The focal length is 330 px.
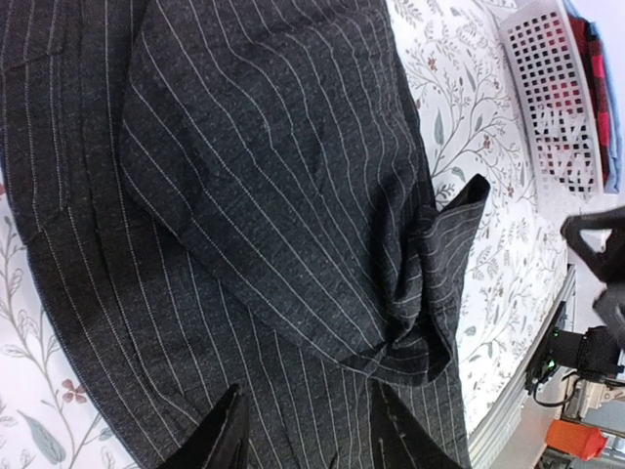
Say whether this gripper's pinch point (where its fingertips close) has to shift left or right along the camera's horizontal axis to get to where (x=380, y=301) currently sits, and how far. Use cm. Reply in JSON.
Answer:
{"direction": "right", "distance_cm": 4.2}

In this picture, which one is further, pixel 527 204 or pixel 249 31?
pixel 527 204

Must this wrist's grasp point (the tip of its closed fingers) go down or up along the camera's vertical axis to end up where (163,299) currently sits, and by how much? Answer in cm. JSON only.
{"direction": "up", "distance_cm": 2.2}

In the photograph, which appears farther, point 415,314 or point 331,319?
point 415,314

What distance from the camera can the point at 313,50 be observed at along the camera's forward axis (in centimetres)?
12.9

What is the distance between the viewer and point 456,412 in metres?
0.25

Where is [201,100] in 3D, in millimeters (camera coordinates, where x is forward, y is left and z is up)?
(116, 41, 49)

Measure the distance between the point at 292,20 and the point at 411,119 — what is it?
4.36 inches

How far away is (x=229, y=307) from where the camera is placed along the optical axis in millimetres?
151

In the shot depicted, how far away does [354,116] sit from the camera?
154mm

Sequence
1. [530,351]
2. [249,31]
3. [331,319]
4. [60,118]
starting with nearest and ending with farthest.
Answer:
[60,118]
[249,31]
[331,319]
[530,351]

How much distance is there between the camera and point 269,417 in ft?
0.54

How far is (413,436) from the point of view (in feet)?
0.21

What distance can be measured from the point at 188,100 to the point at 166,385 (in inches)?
4.88

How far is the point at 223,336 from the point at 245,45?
0.13 metres

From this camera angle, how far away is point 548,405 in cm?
55.3

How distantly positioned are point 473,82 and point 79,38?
0.33 meters

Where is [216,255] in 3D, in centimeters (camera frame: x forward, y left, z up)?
(13.9, 4.0, -1.1)

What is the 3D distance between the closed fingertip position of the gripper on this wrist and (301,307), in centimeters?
6.9

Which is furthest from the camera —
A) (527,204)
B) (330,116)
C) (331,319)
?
(527,204)

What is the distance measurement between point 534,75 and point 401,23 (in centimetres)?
22.4

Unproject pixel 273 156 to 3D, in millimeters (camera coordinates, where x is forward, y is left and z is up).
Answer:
(137, 15, 31)

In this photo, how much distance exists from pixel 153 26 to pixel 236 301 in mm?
126

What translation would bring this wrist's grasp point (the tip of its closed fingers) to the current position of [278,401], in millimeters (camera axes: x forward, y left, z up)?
(74, 17, -43)

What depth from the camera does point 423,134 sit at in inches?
9.47

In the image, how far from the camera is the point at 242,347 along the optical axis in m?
0.15

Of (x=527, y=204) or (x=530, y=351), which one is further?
(x=530, y=351)
